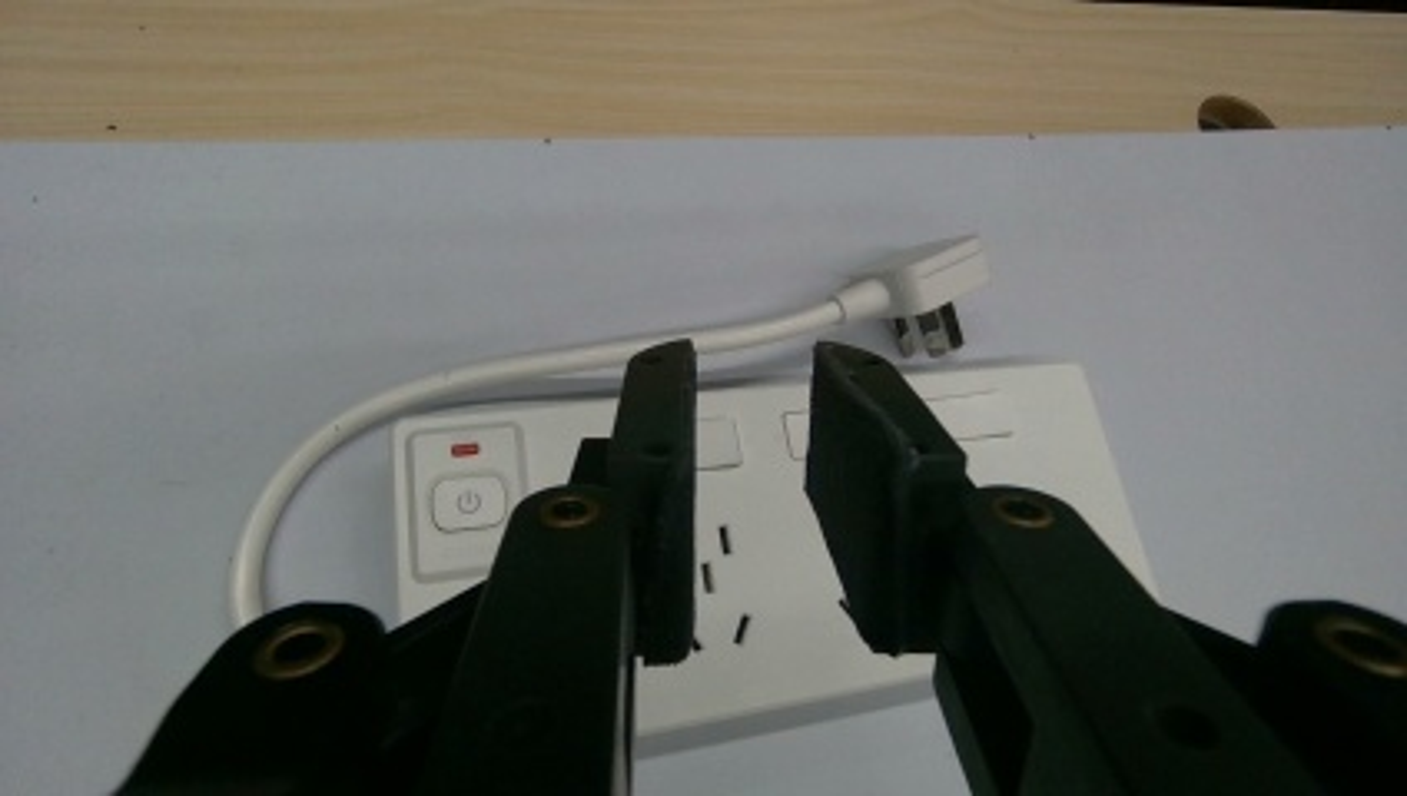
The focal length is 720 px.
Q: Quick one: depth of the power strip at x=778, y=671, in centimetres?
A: 18.4 centimetres
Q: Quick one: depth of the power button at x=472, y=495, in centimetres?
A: 18.0 centimetres
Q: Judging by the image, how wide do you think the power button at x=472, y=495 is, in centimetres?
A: 1.8 centimetres
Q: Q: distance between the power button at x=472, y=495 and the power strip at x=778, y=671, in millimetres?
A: 90 millimetres
